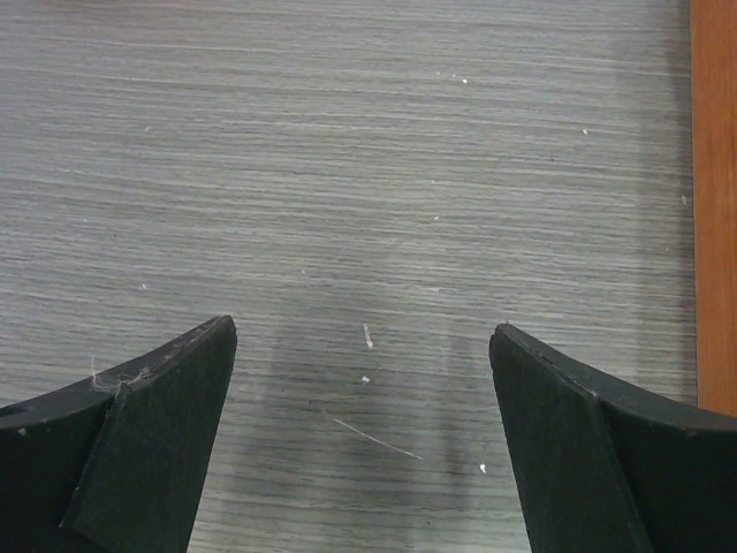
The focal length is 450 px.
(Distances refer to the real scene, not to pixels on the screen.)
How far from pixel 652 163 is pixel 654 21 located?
9.8 centimetres

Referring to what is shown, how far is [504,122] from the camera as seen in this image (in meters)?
0.225

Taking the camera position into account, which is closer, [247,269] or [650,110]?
[247,269]

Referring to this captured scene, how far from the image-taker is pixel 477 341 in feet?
0.608

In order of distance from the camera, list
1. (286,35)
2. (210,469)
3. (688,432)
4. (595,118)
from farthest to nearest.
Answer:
1. (286,35)
2. (595,118)
3. (210,469)
4. (688,432)

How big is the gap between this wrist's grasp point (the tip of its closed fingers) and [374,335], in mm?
38

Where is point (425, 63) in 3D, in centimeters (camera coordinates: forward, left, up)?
(23.9, -3.0, 11.5)

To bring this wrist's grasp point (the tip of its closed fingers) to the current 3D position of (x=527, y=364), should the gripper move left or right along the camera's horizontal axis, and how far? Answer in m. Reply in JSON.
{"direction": "right", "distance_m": 0.044}

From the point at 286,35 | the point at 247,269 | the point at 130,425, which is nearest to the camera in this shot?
the point at 130,425

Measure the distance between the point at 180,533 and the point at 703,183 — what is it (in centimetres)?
24.1

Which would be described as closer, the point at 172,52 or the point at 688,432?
the point at 688,432

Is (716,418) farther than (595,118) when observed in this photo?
No

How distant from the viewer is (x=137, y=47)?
246mm

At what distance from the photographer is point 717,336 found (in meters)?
0.172

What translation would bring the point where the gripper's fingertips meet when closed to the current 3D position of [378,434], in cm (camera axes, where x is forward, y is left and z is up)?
(2.3, -0.6, -4.3)

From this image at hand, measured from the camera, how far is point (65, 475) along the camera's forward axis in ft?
0.217

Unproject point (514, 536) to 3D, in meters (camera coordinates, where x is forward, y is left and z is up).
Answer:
(0.160, -0.052, -0.092)

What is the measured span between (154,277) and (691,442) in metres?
0.195

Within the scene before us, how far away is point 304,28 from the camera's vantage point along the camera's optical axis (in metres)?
0.250

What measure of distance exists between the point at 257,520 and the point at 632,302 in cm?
17.4

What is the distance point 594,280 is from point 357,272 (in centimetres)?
10.3

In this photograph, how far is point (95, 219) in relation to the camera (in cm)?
20.7

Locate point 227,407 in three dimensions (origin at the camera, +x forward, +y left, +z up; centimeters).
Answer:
(17.7, 5.6, -5.1)

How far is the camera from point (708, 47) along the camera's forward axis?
8.69 inches

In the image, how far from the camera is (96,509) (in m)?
0.074

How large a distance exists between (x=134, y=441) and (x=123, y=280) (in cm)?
13.1

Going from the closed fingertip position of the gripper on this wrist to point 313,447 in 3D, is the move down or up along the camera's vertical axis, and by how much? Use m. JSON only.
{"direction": "down", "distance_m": 0.047}
